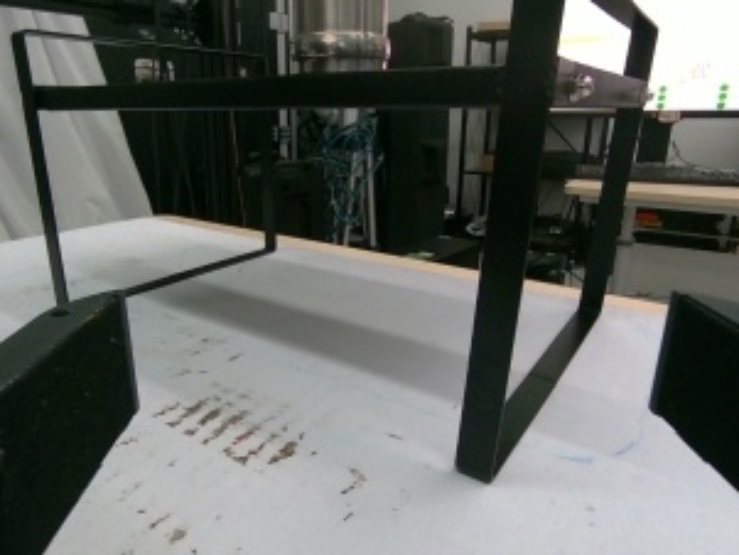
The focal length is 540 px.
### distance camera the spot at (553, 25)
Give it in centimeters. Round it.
15 centimeters

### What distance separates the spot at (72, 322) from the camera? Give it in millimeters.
75 millimeters

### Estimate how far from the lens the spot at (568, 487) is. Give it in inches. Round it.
8 inches

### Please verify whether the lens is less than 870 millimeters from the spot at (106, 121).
No

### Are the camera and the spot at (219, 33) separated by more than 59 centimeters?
Yes

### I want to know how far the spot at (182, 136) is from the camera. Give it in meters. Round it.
1.69 meters

